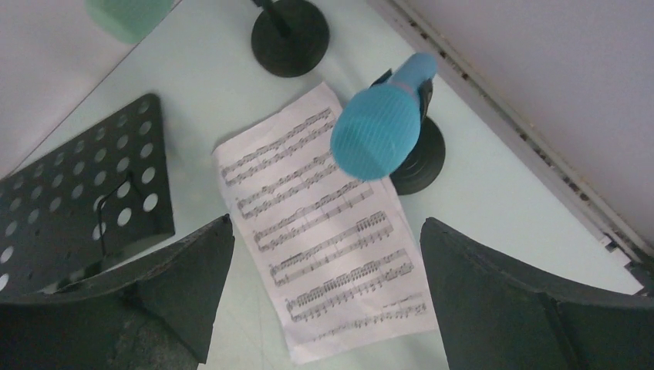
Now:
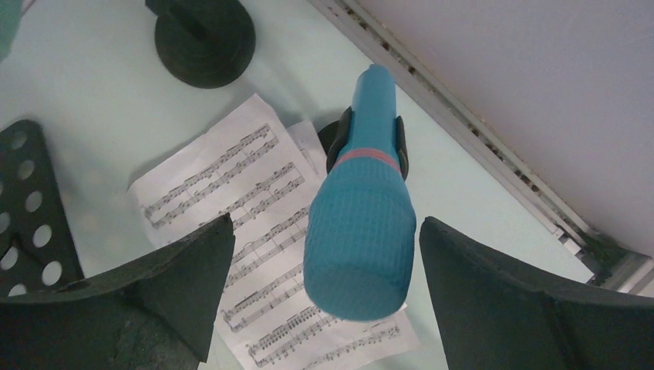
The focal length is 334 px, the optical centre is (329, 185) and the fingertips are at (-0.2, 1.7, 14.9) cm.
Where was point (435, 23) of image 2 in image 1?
[484, 29]
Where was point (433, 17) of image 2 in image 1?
[482, 23]
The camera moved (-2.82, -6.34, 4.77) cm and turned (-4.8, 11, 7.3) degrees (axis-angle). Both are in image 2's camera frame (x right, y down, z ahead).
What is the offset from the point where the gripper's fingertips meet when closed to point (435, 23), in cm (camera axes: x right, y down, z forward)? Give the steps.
Same point in image 1: (484, 29)
Lens distortion: small
Corrected for the turn = (484, 29) rotated by (4.8, -11, -7.3) degrees = (395, -10)
Disparity in x = 395 - 435 = -40 px
Pixels from centre = 395 - 329 = 66 px
Depth = (focal length × move right - pixels from centre × move ahead) / disparity = (334 × (-2.82) - 66 × 4.77) / (-40) = (-941.88 - 314.82) / (-40) = -1256.7 / (-40) = 31.4 cm
Right of the camera = (x - centre x) × depth / focal length = (435 - 329) × 31.4 / 334 = 10.0 cm
Down from the camera = (y - centre y) × depth / focal length = (23 - 185) × 31.4 / 334 = -15.2 cm
From the fingertips = (right, down, depth) - fingertips = (10.0, -15.2, 31.4) - (-0.2, 1.7, 14.9) = (10.2, -16.9, 16.5) cm
Would the fingertips close on that exact spot? no
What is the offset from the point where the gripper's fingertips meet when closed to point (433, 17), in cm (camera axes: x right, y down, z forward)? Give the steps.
Same point in image 1: (482, 23)
Lens distortion: small
Corrected for the turn = (482, 23) rotated by (4.8, -11, -7.3) degrees = (393, -16)
Disparity in x = 393 - 433 = -40 px
Pixels from centre = 393 - 329 = 64 px
Depth = (focal length × move right - pixels from centre × move ahead) / disparity = (334 × (-2.82) - 64 × 4.77) / (-40) = (-941.88 - 305.28) / (-40) = -1247.16 / (-40) = 31.2 cm
Right of the camera ≈ 9.7 cm
Down from the camera ≈ -15.9 cm
From the fingertips = (right, down, depth) - fingertips = (9.7, -15.9, 31.2) - (-0.2, 1.7, 14.9) = (9.9, -17.6, 16.3) cm
Would the fingertips close on that exact spot? no
